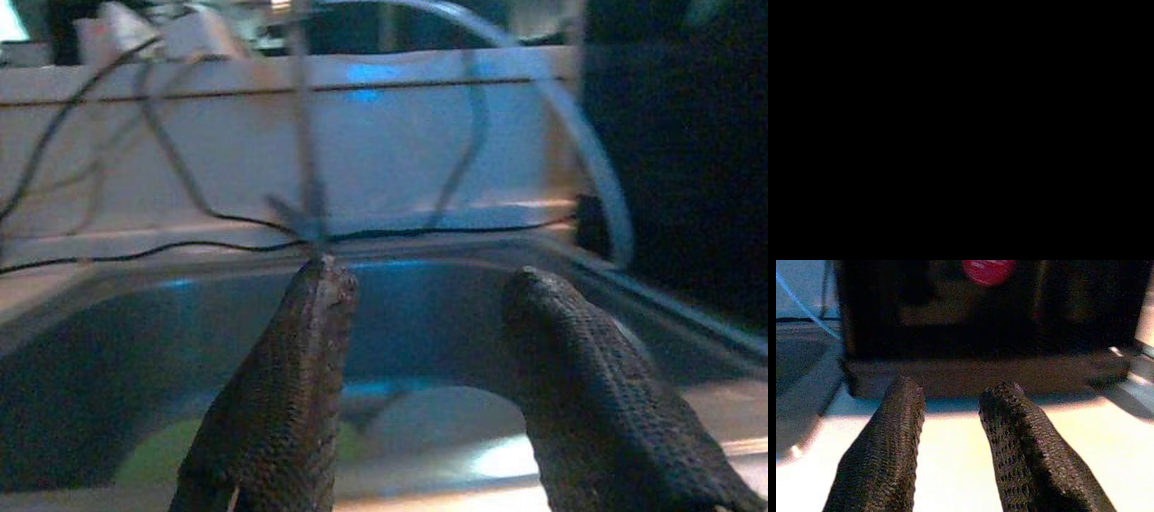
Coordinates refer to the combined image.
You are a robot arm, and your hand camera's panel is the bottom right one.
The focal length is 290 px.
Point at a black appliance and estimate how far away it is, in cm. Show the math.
Position in the image: (978, 279)
Opposite edges: (839, 298), (1143, 298)
Apparent span = 1143 − 839 = 304 px
Actual span ≈ 29.8 cm
Distance from the camera = focal length × actual span ÷ apparent span = 290 × 29.8 ÷ 304 = 28.4 cm
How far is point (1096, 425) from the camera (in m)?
0.249
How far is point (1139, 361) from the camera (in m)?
0.306
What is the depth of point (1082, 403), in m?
0.280
